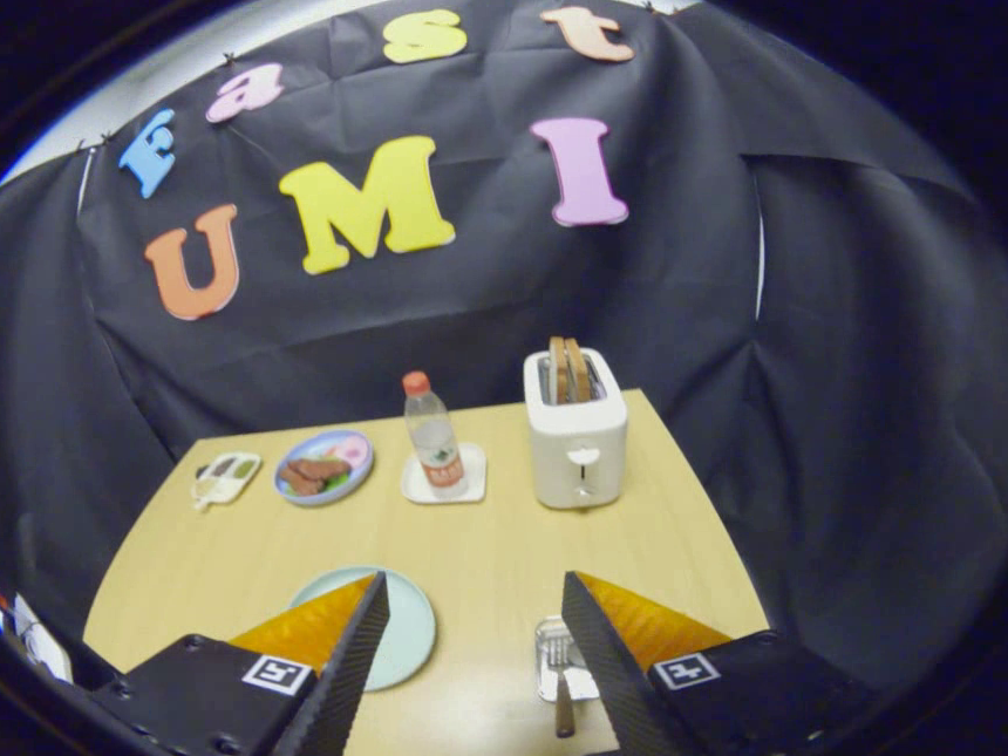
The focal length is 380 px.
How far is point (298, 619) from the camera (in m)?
0.10
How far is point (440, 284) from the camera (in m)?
0.75
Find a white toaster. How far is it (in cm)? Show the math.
Position in the image: (579, 429)
Endpoints: (530, 432), (626, 424)
Apparent size = sqrt((626 - 530)^2 + (432 - 424)^2) = 96 px
Real size: about 11.4 cm
Depth = focal length * real size / apparent size = 380 * 11.4 / 96 = 45.1 cm
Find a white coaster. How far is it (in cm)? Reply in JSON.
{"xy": [417, 490], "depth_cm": 58.9}
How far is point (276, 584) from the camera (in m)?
0.44
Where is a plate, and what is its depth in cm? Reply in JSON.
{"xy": [334, 443], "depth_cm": 72.7}
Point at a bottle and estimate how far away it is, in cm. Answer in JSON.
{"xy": [428, 423], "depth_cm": 49.3}
